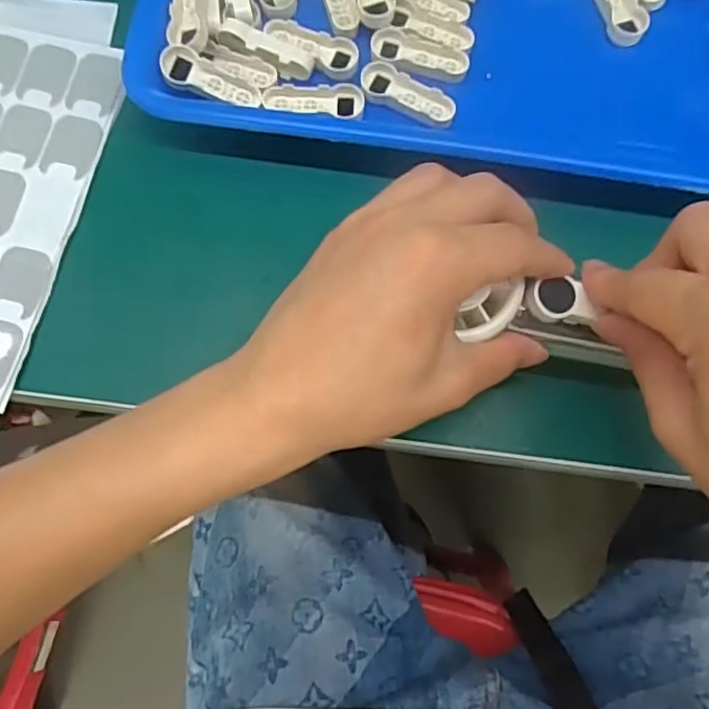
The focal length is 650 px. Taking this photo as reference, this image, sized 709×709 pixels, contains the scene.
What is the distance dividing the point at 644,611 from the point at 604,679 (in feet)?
0.201

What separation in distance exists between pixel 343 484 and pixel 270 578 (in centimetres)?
8.9

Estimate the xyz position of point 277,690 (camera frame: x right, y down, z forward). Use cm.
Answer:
(-5.0, 21.8, 42.0)

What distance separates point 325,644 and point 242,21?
14.95 inches

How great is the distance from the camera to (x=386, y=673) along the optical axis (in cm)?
44.0

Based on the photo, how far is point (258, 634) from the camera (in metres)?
0.436

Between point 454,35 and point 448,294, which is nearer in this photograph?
point 448,294

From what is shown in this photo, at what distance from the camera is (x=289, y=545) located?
461 millimetres

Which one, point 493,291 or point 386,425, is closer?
point 386,425

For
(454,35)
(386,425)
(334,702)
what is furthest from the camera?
(334,702)

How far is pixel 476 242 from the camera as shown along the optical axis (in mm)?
213

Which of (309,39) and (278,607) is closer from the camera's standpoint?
(309,39)

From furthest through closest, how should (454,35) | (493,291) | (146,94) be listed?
(454,35)
(146,94)
(493,291)

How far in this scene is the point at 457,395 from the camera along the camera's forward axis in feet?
0.758

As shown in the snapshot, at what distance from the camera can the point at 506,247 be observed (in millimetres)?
222

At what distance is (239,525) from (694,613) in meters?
0.333

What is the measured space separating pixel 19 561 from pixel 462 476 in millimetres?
868

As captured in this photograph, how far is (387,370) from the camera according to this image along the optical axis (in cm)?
21.2

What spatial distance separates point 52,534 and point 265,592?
10.87 inches

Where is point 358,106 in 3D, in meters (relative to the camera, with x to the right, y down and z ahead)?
(0.002, -0.126, 0.328)

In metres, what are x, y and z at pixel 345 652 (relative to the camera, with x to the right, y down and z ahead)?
(-0.006, 0.200, 0.434)

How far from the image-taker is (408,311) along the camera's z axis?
207mm

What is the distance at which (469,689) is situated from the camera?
1.385 feet
